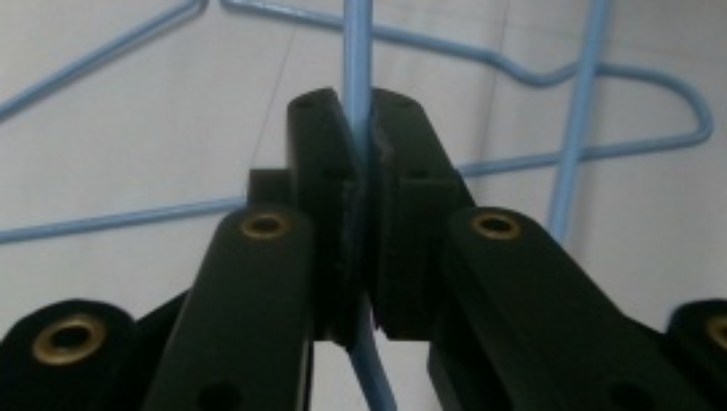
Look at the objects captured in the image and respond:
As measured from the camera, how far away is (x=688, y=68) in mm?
257

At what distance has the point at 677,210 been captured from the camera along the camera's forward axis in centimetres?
23.7

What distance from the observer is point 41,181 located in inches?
9.44

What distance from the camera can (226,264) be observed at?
0.235ft

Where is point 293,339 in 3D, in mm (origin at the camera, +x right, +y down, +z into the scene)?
(-7, 14, 61)

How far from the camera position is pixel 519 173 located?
242 mm

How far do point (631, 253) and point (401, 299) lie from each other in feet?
0.563

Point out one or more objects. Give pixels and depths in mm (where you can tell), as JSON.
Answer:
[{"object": "hanger", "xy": [358, 30]}, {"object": "table", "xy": [9, 138], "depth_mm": 246}]

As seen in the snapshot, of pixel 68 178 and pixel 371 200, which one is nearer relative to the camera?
pixel 371 200

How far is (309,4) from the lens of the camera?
0.268 metres

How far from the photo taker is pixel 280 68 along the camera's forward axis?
0.257 meters

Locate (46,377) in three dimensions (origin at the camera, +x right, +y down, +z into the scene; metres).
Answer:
(-0.032, 0.017, 0.056)

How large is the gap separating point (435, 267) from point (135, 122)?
202 millimetres

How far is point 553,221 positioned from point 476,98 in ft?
0.200

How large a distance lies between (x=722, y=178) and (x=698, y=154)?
0.041 feet

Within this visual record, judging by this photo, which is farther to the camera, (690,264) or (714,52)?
(714,52)

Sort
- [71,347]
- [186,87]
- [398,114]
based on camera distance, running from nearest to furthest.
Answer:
[71,347]
[398,114]
[186,87]

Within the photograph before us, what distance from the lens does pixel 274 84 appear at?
10.05 inches
